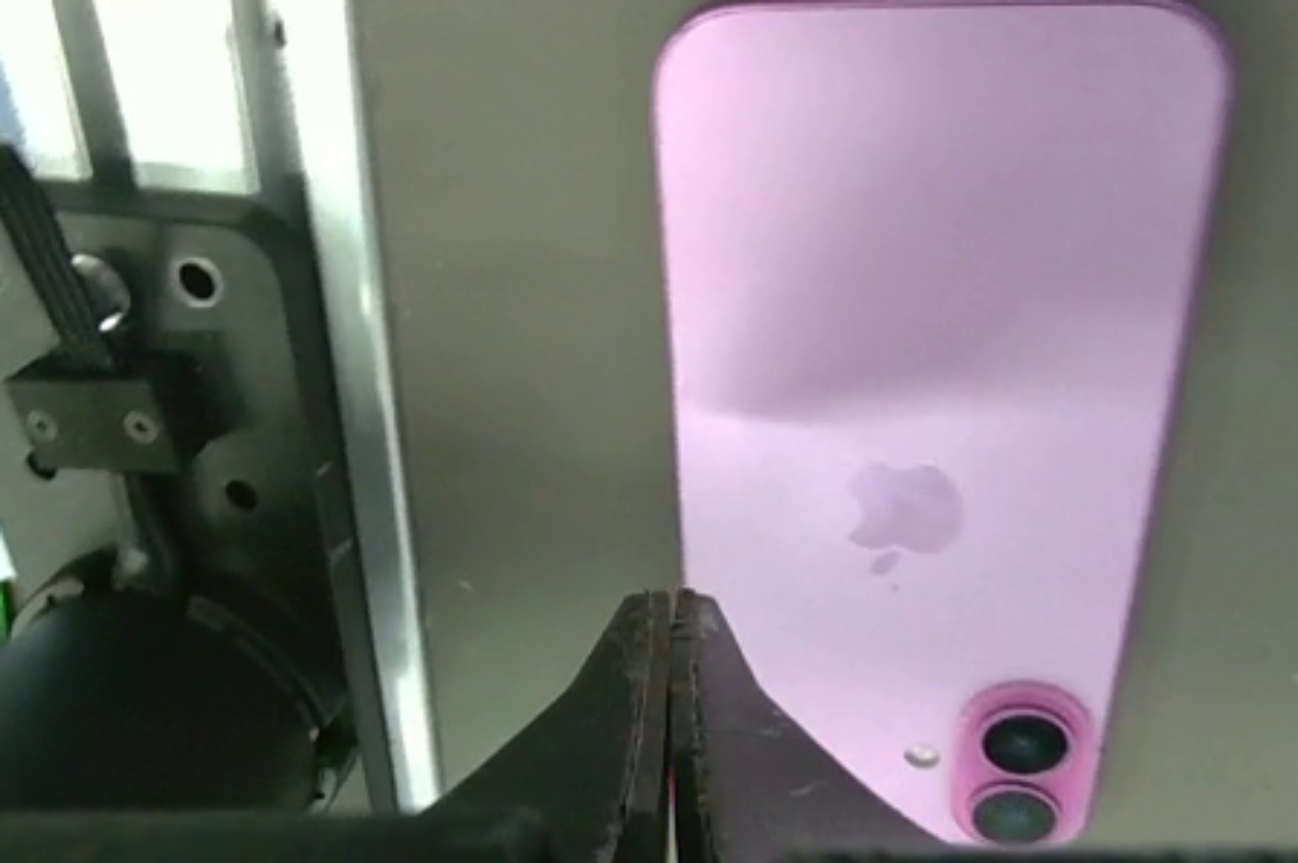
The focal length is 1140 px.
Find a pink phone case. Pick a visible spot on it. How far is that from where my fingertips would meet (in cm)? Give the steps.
Where the fingertips would meet: pixel (671, 617), depth ≈ 14.9 cm
Pink phone case: pixel (934, 195), depth ≈ 14.7 cm
Ahead = object depth - fingertip depth = 14.7 - 14.9 = -0.2 cm
Right of the fingertips ≈ 3.4 cm
Down from the fingertips ≈ -5.5 cm
Total distance = √(ahead² + right² + down²) = √((-0.2)² + 3.4² + (-5.5)²) = 6.5 cm
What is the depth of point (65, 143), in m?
0.178
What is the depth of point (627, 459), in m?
0.188
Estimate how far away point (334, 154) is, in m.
0.170
